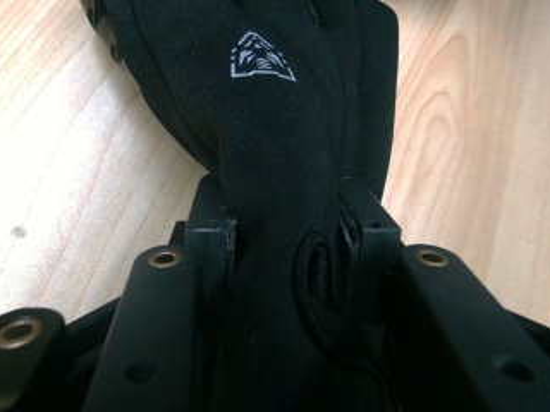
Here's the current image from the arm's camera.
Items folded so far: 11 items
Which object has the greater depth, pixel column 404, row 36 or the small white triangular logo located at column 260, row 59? Pixel column 404, row 36 sits farther back.
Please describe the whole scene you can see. Two black gripper fingers with brass-coloured rings around their holes reach in from the bottom of the view. Between them is a piece of dark fabric with a small white printed mark and a looped cord. Behind it is a light surface with a wood grain pattern.
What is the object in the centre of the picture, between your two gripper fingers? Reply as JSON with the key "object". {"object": "black fabric item"}
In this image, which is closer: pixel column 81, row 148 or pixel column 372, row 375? I'd say pixel column 372, row 375.
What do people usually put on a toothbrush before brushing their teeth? Toothpaste
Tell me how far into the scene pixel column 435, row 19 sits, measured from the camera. Roughly 186 millimeters from the viewpoint.
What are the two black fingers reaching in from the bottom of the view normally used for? They are used to grip and hold objects.
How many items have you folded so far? I have folded 11 items so far.
